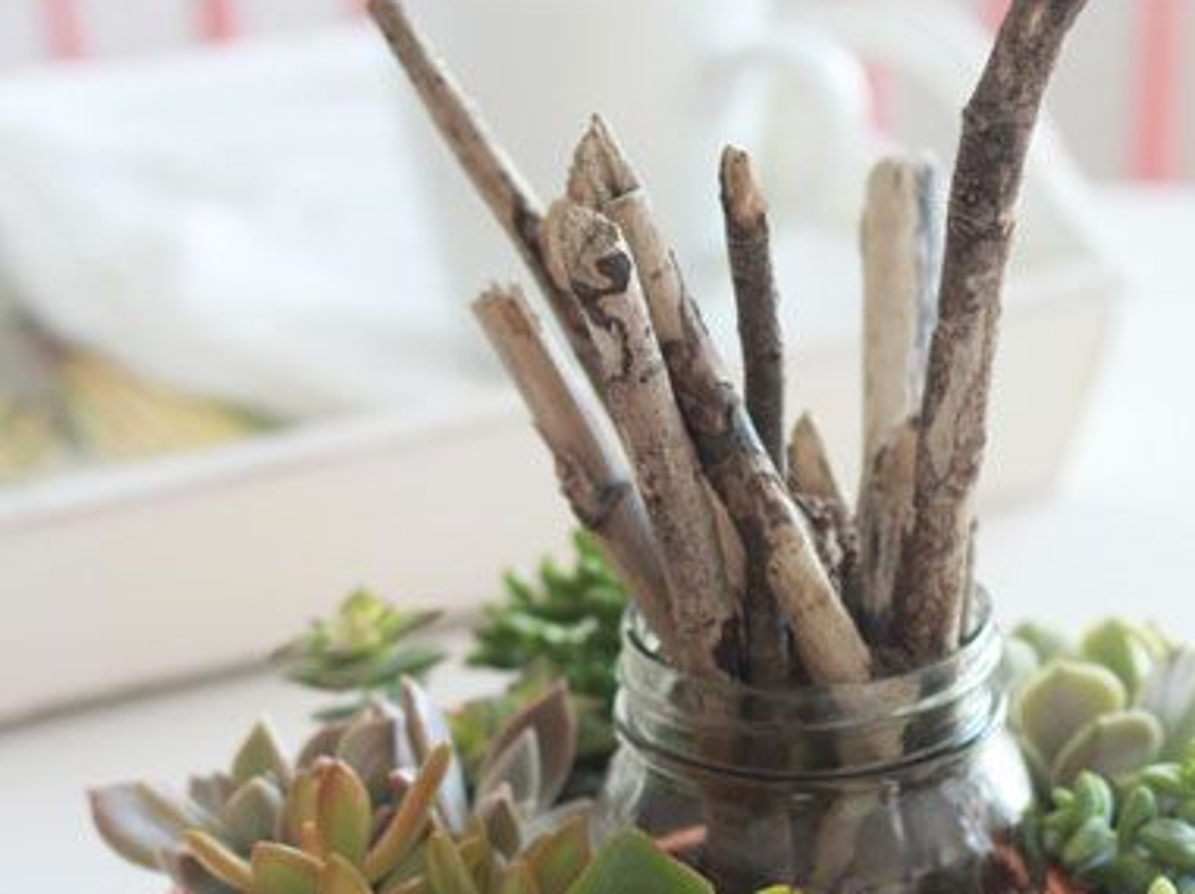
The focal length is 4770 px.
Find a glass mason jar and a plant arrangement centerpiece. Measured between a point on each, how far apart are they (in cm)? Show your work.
Glass mason jar: pixel (845, 798), depth ≈ 83.1 cm
Plant arrangement centerpiece: pixel (785, 883), depth ≈ 83.5 cm
Offset in the image plane ≈ 1.8 cm
Depth offset = 83.5 - 83.1 = 0.4 cm
Total distance = √(offset in the image plane² + depth offset²) = √(1.8² + 0.4²) = 1.8 cm
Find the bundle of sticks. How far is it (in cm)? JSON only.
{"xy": [926, 330], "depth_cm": 87.8}
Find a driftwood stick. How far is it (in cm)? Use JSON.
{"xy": [1008, 133], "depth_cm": 78.0}
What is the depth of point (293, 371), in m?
1.18
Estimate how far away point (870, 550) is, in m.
0.85
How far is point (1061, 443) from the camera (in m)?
1.23
